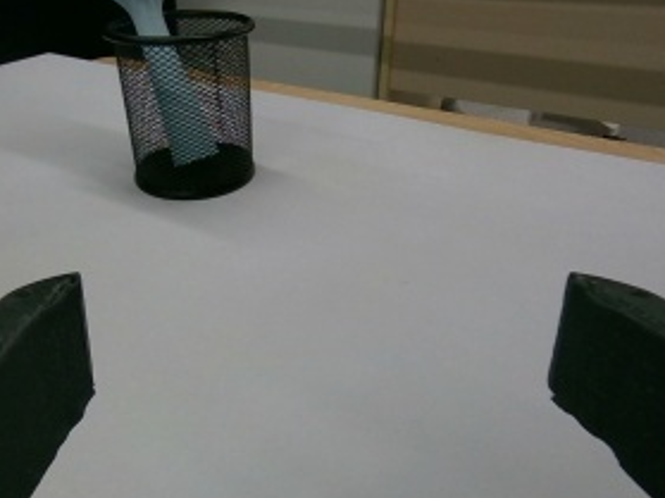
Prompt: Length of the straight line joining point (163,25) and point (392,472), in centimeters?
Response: 29.2 centimeters

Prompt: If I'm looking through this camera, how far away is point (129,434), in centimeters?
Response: 17.4 centimeters

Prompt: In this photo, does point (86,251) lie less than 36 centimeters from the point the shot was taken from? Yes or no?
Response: yes

